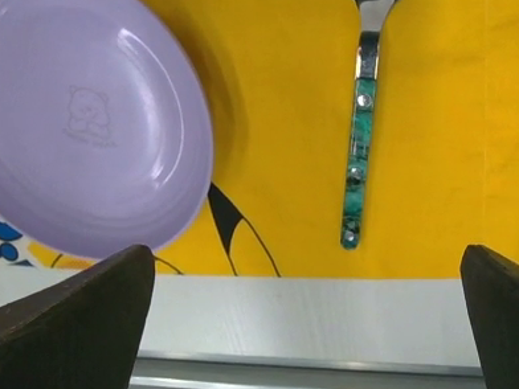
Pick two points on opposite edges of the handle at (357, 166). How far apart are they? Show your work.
Actual size ≈ 13.6 cm
Edge pixels: (350, 248), (370, 33)
Apparent size = √((370 - 350)² + (248 - 33)²) = 216 px
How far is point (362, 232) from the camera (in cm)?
33.9
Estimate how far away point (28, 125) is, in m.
0.353
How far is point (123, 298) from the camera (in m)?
0.124
